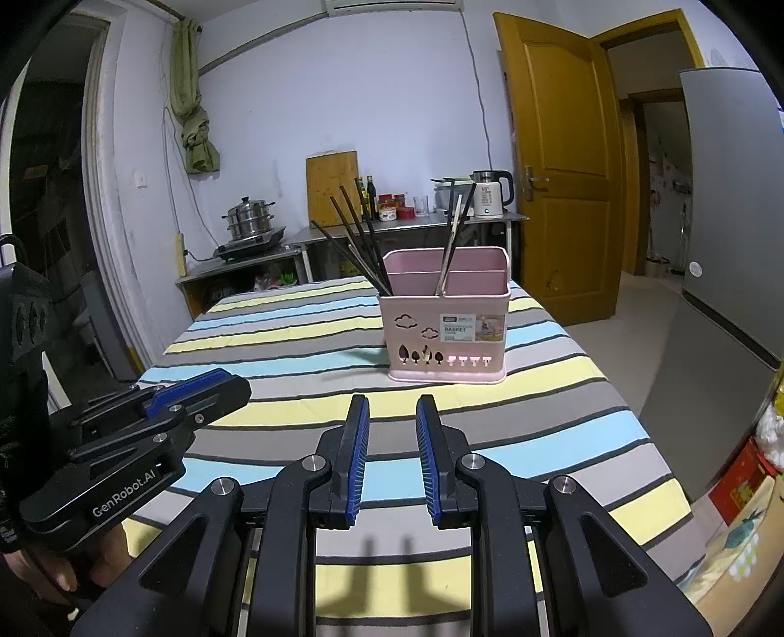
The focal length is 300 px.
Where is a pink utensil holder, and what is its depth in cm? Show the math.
Location: (450, 337)
Edge pixels: (381, 315), (507, 315)
Apparent size = 507 - 381 = 126 px
True size ≈ 13.8 cm
Depth = focal length × true size / apparent size = 300 × 13.8 / 126 = 32.9 cm
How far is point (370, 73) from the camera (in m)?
1.318
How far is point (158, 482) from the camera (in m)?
0.075
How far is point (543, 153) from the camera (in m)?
1.249
